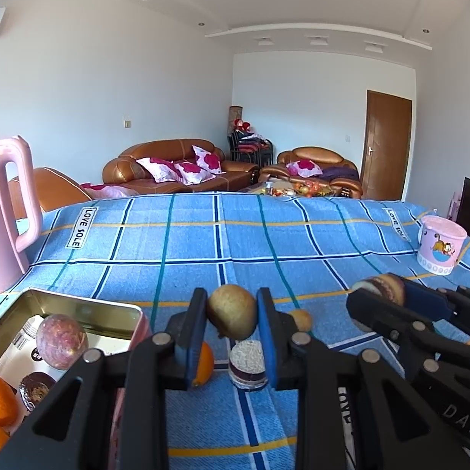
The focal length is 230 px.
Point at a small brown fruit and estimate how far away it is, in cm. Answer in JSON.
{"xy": [230, 306], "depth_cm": 10.5}
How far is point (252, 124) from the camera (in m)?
4.12
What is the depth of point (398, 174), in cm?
330.9
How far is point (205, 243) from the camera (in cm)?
33.8
